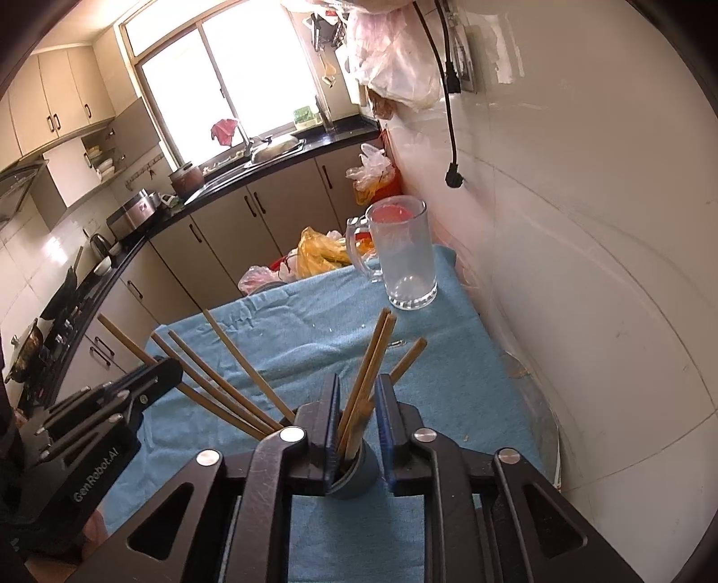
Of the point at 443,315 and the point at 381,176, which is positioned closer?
the point at 443,315

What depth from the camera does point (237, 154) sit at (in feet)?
5.09

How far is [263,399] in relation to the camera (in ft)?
1.20

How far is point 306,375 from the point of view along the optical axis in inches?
14.80

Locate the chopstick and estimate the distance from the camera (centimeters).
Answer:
(375, 354), 14.3 centimeters

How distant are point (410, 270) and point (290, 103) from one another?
1718mm

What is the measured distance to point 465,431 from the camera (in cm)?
26.7

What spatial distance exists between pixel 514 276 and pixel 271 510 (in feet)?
1.62

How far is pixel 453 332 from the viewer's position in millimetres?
360

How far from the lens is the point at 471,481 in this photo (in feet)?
0.21

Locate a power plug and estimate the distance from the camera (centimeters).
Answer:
(453, 173), 47.6 centimeters

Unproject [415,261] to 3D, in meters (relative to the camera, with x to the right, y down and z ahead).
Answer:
(0.082, -0.065, 0.355)

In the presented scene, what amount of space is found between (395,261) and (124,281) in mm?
1415

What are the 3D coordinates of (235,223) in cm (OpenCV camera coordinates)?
(-63.6, -46.6, 133.8)

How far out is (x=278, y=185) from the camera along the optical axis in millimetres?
1235

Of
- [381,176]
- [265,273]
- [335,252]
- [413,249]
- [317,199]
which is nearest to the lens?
[413,249]

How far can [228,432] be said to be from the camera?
339 mm

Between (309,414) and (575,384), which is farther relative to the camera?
(575,384)

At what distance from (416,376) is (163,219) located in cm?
166.1
